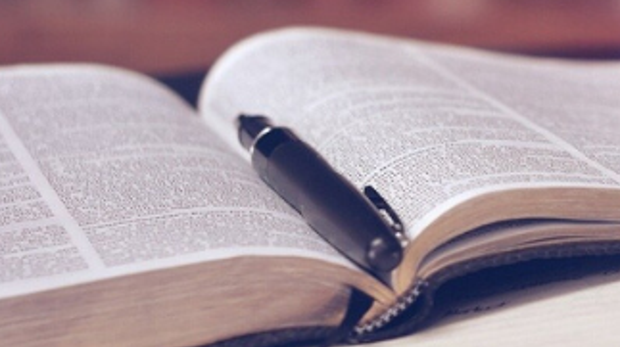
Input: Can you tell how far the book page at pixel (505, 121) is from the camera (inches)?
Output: about 23.5 inches
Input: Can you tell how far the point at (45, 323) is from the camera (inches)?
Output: about 19.6 inches
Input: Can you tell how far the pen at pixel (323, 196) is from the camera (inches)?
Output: about 21.2 inches
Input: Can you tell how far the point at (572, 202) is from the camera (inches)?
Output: about 21.0 inches
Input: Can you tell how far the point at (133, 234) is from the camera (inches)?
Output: about 20.7 inches
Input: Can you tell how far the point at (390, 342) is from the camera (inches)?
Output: about 20.2 inches
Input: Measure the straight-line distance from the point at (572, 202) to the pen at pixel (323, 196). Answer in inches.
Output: about 2.4 inches
